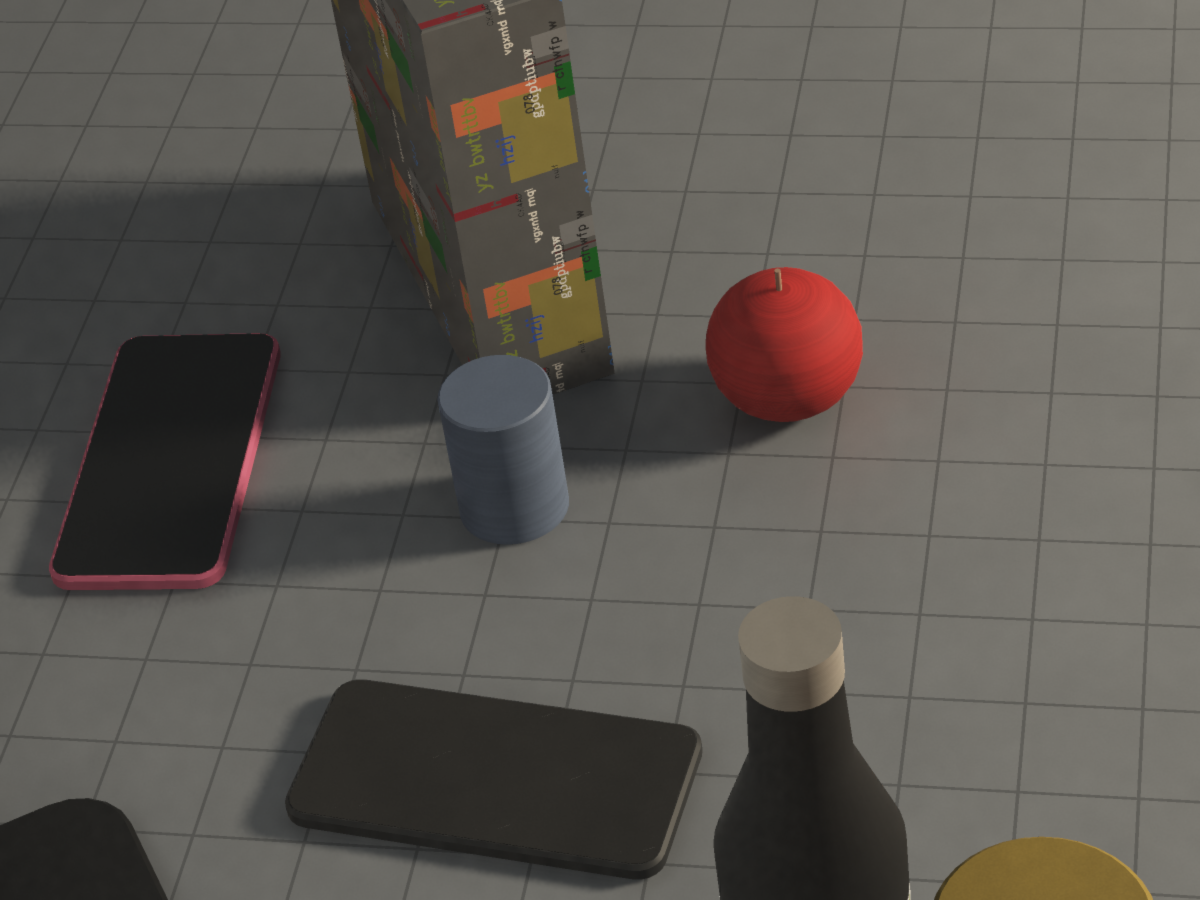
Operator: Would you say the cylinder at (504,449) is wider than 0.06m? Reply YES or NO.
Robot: NO.
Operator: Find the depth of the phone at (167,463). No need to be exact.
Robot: 1.3m.
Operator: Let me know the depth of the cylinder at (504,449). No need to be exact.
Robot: 1.2m.
